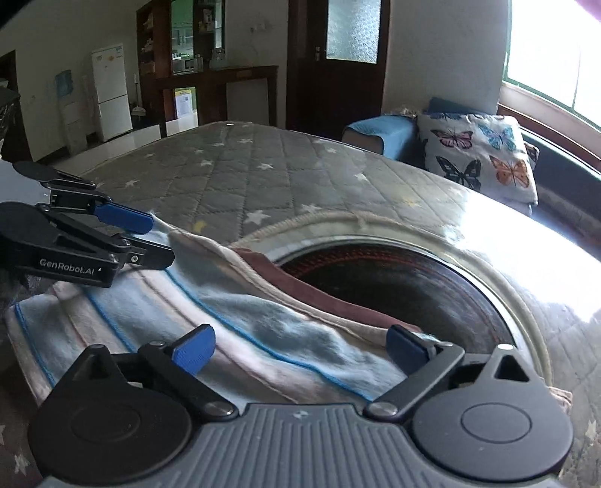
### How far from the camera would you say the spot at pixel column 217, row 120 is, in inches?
around 102.3 inches

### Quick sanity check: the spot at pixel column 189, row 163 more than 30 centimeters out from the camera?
yes

